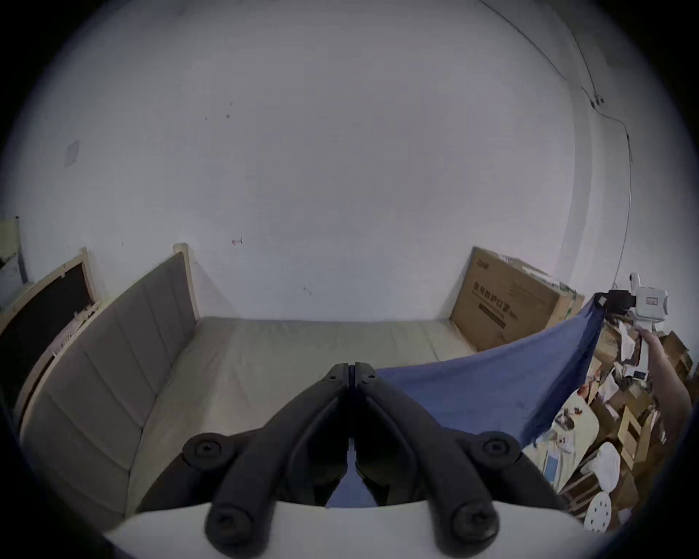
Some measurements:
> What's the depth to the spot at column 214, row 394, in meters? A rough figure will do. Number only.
0.53
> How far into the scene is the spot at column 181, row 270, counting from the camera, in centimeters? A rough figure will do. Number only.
71
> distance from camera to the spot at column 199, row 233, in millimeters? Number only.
744
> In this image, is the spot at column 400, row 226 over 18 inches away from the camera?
yes
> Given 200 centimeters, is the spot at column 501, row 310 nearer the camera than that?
yes
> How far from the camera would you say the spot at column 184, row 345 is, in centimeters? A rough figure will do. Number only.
68
